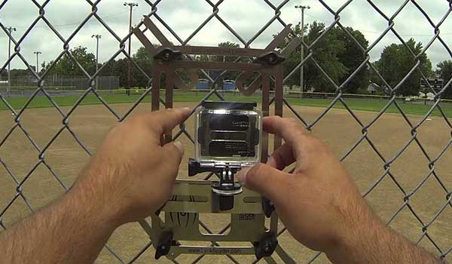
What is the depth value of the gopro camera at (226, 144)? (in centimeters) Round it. 74 cm
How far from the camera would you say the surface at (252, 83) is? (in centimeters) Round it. 81 cm
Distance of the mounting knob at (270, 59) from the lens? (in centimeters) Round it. 78 cm
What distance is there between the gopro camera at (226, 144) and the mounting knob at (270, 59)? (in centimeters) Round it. 12 cm
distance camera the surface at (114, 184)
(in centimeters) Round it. 68 cm
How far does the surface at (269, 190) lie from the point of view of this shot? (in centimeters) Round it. 71 cm
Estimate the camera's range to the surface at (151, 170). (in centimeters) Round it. 69 cm
